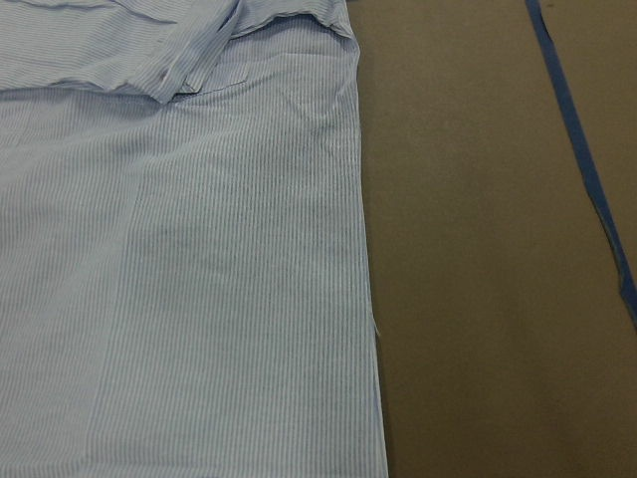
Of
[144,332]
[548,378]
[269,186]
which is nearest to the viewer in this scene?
[548,378]

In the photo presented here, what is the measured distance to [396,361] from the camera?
0.254m

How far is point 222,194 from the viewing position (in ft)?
0.984

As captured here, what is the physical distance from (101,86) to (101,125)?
0.097 ft

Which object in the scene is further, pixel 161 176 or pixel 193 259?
pixel 161 176

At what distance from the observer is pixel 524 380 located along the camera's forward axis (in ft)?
0.799

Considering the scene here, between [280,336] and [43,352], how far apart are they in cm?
14.2

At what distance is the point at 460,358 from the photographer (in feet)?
0.824

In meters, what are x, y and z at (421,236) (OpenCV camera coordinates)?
(0.062, -0.001, 0.280)

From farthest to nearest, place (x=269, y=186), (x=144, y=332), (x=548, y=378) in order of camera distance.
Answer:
(x=269, y=186) > (x=144, y=332) > (x=548, y=378)

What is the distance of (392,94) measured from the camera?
322 mm

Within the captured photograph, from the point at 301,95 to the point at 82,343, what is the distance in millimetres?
213

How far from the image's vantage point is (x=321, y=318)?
0.264 meters

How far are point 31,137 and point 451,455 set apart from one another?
347 mm

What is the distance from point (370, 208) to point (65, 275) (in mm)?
198

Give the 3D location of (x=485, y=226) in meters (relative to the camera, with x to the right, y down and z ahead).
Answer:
(0.100, -0.007, 0.278)

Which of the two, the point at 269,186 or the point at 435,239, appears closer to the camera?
the point at 435,239

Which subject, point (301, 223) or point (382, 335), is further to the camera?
point (301, 223)

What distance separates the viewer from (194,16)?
0.356 meters

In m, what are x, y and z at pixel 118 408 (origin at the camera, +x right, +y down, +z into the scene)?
(-0.111, 0.095, 0.255)

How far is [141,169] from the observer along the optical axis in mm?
313

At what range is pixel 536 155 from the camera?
29.3cm

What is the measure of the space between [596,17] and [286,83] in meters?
0.229
